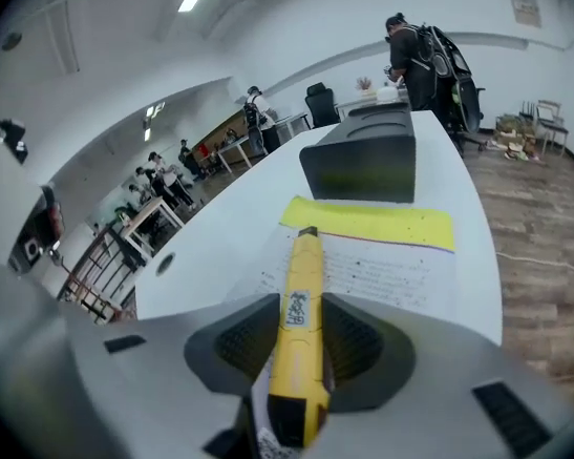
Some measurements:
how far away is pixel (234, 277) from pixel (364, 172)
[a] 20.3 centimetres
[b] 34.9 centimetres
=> a
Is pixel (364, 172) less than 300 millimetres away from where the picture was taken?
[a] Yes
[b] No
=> a
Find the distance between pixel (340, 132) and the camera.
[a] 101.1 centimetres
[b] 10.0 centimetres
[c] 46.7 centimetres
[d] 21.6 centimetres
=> d
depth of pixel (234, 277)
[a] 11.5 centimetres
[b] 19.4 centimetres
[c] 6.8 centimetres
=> b
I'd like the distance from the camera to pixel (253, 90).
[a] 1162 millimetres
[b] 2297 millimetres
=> b
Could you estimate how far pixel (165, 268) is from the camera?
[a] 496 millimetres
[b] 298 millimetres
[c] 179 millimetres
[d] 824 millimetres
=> b
